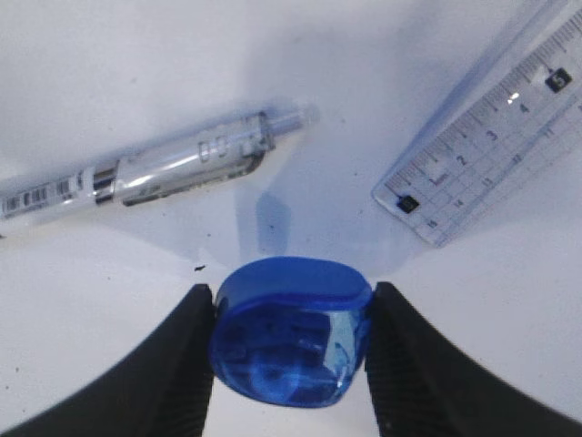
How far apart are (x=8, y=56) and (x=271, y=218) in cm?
8.2

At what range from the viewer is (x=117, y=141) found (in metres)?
0.13

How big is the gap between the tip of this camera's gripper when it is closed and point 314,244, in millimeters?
26

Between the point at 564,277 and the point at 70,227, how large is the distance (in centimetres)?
16.0

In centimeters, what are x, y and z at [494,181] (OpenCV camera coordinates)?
(5.8, -0.6, 13.0)

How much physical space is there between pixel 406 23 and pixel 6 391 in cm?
19.5

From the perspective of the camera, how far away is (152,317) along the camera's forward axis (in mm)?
158

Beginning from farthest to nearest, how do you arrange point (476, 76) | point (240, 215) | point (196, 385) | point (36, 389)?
1. point (36, 389)
2. point (240, 215)
3. point (476, 76)
4. point (196, 385)

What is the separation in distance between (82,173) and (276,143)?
54mm

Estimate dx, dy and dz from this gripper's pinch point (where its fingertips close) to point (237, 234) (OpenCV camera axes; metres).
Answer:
(-0.016, -0.015, 0.020)

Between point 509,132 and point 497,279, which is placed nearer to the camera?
point 509,132

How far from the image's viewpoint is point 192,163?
11.9 cm

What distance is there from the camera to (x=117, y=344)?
16.4 centimetres

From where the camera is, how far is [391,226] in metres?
0.14

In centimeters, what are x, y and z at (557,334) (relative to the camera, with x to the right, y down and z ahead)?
(9.5, 4.8, 16.1)

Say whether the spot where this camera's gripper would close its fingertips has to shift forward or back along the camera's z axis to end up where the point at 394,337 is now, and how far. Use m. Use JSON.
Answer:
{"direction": "back", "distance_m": 0.030}

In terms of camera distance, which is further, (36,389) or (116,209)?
(36,389)

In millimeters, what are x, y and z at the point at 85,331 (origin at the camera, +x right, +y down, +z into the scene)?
(-75, 47, 161)

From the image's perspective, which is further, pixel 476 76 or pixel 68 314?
pixel 68 314

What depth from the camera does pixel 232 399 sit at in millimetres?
179

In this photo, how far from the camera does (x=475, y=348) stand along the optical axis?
16.5cm

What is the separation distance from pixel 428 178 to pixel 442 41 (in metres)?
0.04

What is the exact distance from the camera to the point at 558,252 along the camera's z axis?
0.14 metres

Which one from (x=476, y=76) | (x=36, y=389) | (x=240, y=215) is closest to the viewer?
(x=476, y=76)

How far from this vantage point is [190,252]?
14.5cm

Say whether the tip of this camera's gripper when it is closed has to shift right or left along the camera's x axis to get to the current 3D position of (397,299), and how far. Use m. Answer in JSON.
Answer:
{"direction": "right", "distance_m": 0.026}

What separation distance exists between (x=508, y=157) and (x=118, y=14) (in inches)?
4.32
